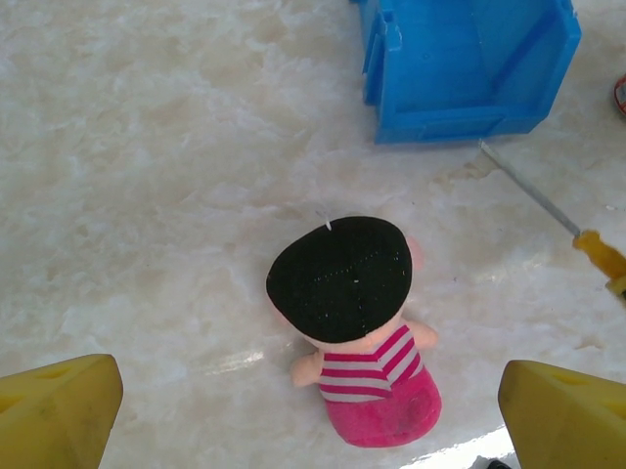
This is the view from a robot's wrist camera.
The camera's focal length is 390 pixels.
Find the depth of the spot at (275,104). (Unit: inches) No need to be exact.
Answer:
16 inches.
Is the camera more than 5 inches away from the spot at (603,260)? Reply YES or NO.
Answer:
YES.
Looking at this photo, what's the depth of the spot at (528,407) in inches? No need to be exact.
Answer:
3 inches.
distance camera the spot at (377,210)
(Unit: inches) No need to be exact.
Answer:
15 inches.
